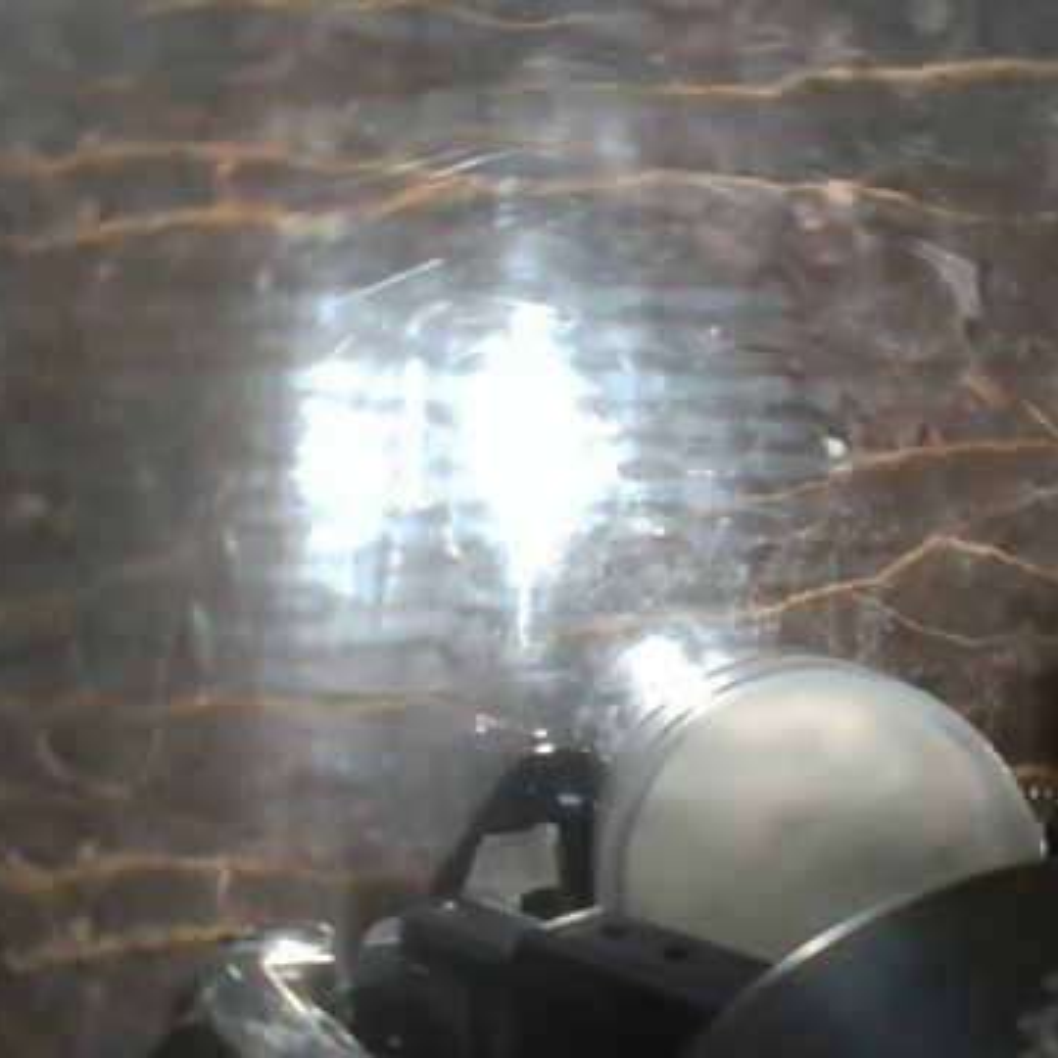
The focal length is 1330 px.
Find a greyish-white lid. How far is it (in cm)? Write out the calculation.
Position in the image: (818, 800)
Endpoints: (599, 877), (969, 726)
Size in pixels = √((969 - 599)² + (877 - 726)²) = 400 px
Real size ≈ 6.0 cm
Distance = focal length × real size / size in pixels = 1330 × 6.0 / 400 = 19.9 cm
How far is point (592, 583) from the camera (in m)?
0.27
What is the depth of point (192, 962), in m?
0.27
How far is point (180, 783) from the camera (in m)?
0.27
